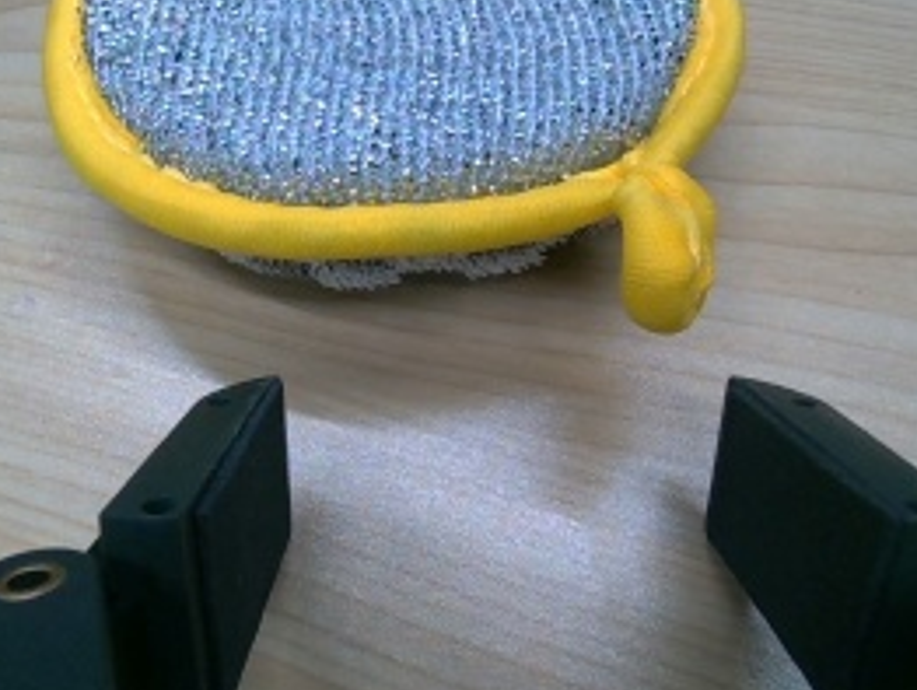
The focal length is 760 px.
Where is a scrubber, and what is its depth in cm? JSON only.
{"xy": [397, 75], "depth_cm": 11.0}
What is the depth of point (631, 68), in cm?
11.1
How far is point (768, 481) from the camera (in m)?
0.081
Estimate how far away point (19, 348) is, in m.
0.124
